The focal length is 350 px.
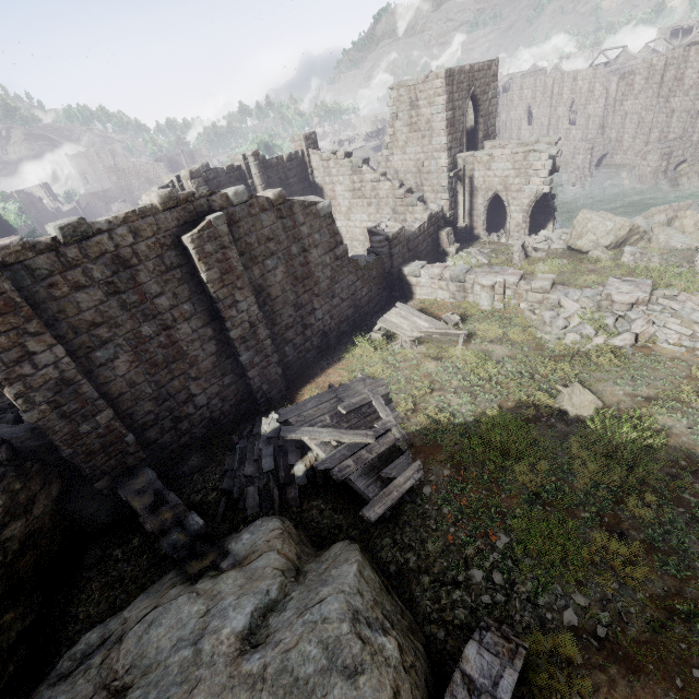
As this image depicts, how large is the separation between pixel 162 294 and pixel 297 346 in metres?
5.57

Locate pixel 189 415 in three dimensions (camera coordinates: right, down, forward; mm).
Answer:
(-5086, 2100, 11109)

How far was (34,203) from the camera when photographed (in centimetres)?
6256

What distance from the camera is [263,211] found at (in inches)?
449

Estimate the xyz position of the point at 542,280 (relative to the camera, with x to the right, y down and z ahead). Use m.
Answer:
(7.60, -2.73, 13.78)

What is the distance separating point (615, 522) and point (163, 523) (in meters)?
9.77

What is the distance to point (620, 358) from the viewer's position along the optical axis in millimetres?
10539

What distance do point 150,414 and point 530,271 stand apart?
17.4m

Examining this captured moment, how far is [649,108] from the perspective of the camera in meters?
35.1

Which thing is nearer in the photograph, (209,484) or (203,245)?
(203,245)

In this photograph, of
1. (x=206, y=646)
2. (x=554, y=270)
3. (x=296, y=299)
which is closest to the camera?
(x=206, y=646)

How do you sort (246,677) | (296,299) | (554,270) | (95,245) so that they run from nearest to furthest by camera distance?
(246,677)
(95,245)
(296,299)
(554,270)

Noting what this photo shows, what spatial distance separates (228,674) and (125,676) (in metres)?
2.14

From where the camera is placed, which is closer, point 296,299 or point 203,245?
point 203,245

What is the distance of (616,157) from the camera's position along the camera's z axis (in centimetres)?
3991

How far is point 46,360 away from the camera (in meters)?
7.71

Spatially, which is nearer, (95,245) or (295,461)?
(95,245)

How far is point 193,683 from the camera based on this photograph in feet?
16.6

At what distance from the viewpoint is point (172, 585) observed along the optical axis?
275 inches

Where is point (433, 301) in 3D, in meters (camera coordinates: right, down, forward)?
(4.04, -2.30, 16.91)

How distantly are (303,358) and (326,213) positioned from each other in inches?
228

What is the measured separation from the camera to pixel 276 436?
10.6m

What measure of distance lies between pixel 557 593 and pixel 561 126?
187 ft
